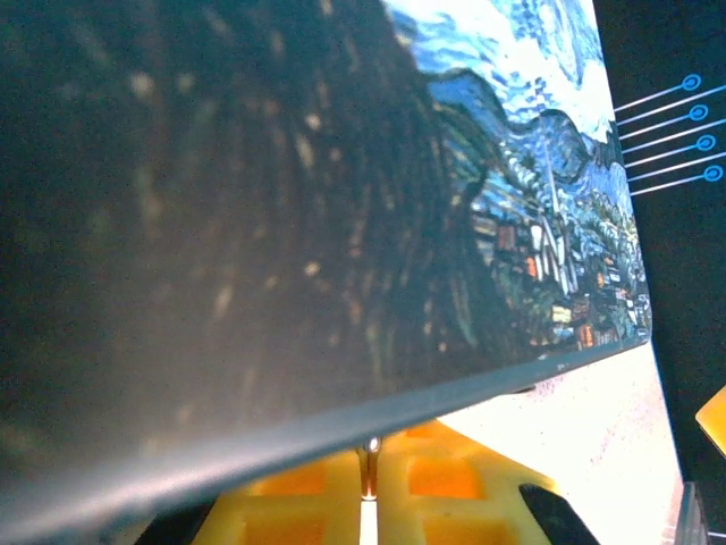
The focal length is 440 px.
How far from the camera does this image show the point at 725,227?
507mm

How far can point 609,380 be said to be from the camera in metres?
0.349

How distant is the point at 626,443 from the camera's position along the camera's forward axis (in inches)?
13.84

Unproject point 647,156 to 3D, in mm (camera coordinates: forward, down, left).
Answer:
(550, -145, -358)

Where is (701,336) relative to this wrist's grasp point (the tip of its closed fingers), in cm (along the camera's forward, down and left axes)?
(43.5, 4.4, -40.8)

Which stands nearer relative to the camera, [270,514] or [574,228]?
[270,514]

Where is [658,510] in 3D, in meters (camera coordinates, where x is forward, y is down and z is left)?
(0.390, 0.213, -0.264)

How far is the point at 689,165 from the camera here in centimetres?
52.4

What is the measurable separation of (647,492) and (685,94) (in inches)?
17.66

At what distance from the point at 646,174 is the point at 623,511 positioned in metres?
0.416

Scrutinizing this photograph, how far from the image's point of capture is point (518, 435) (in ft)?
0.693

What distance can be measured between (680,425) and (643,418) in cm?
20.0

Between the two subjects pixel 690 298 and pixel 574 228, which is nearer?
pixel 574 228

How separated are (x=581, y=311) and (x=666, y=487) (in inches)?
19.20

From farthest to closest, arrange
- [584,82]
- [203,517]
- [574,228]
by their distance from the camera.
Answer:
[584,82] > [574,228] > [203,517]

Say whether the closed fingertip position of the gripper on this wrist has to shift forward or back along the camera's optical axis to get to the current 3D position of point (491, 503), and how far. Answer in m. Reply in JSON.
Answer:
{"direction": "back", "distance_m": 0.035}

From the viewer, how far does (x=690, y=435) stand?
54.1 centimetres

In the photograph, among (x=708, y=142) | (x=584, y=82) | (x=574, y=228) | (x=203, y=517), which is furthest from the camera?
(x=708, y=142)

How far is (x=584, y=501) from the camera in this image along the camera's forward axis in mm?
261

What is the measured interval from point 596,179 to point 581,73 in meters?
0.027

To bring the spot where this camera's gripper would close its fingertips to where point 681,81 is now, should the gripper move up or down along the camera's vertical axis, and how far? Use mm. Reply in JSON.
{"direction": "up", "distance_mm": 262}

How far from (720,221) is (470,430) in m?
0.513

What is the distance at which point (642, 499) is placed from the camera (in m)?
0.358

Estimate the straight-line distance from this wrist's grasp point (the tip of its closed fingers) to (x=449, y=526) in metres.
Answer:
0.038

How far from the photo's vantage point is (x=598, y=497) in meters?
0.279

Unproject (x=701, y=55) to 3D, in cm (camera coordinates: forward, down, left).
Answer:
(50.9, -25.2, -39.4)

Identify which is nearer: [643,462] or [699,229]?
[643,462]
